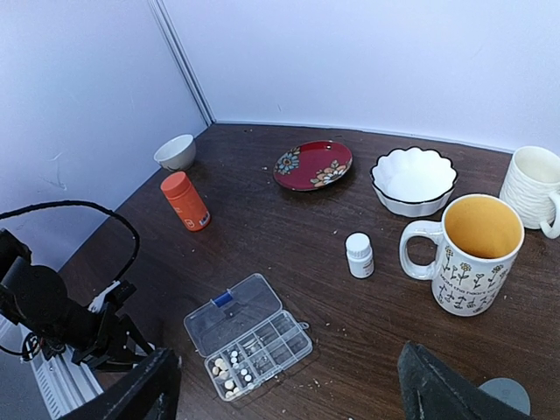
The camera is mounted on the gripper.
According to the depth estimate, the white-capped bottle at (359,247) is 13.6 in from the camera.
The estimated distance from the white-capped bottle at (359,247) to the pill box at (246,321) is 7.0 in.
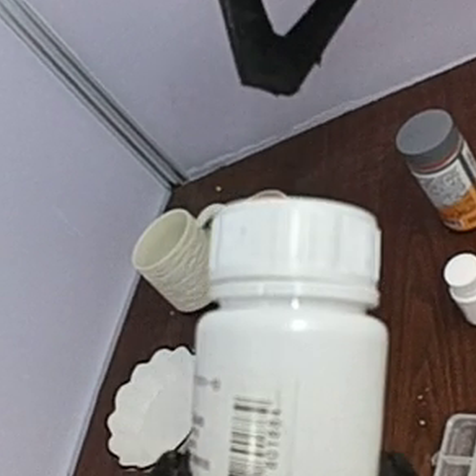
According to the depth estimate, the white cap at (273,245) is 3.3 in from the camera.
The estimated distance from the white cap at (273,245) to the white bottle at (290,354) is 0.7 in.
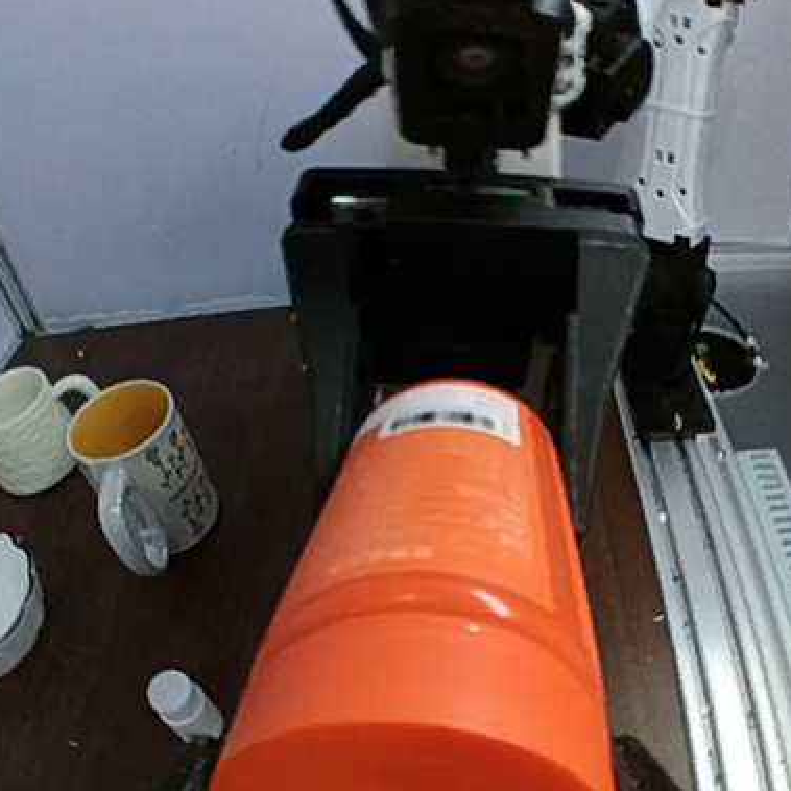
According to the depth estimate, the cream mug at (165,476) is 19.3 in from the camera.
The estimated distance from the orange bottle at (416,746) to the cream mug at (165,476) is 18.0 in.
